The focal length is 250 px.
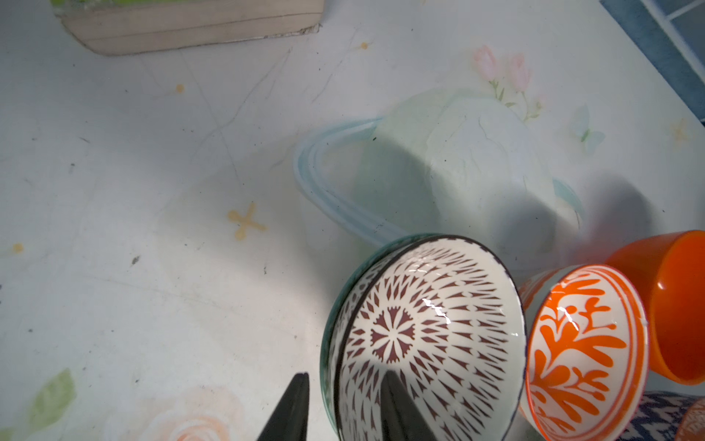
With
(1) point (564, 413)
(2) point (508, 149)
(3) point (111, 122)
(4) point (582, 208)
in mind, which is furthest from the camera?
(4) point (582, 208)

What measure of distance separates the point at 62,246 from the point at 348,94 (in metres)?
0.19

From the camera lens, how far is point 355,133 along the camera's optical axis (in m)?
0.18

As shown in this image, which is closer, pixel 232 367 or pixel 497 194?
pixel 232 367

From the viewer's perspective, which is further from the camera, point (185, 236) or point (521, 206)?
point (521, 206)

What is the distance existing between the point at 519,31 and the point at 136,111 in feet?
0.99

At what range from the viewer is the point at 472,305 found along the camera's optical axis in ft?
0.50

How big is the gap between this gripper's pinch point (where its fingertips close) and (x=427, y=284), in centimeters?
8.2

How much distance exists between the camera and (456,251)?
130 mm

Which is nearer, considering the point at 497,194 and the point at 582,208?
the point at 497,194

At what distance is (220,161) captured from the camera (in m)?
0.15

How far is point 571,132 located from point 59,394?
425 millimetres

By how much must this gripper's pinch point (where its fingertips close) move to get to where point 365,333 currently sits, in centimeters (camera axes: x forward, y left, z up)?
(5.4, -1.2, -0.5)

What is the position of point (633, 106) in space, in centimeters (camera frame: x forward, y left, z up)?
(26.1, -30.5, 12.8)

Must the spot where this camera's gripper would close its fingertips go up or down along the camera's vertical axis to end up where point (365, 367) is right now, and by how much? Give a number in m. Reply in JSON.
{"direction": "down", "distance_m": 0.023}

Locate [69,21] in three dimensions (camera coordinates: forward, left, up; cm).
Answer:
(10.7, 11.9, 8.8)

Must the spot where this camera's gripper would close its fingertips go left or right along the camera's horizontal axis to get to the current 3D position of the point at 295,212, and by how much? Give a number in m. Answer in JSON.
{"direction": "left", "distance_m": 0.034}

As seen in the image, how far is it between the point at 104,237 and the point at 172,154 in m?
0.06

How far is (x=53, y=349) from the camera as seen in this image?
133 mm

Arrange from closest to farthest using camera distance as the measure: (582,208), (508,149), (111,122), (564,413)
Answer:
1. (111,122)
2. (564,413)
3. (508,149)
4. (582,208)

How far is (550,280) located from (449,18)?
0.20 meters

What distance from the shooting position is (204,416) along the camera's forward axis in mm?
153

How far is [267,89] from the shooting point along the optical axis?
0.526 ft

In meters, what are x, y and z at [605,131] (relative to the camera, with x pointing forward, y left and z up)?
(0.249, -0.264, 0.099)

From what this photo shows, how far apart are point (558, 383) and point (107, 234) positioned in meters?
0.32

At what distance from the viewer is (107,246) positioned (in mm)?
139

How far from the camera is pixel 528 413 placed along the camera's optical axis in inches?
5.98
